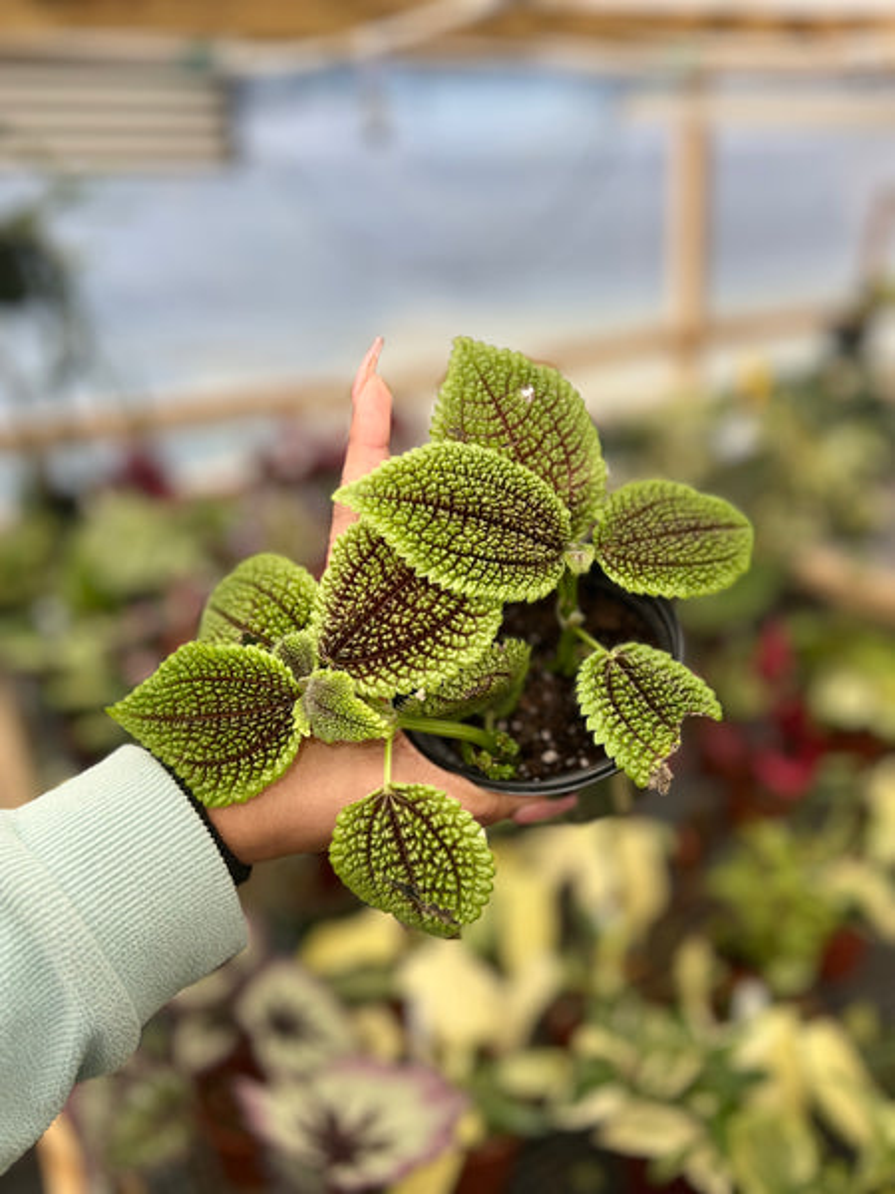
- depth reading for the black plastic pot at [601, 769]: 49 cm.
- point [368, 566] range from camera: 47 cm.
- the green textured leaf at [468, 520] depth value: 47 cm.
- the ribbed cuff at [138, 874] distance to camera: 49 cm.
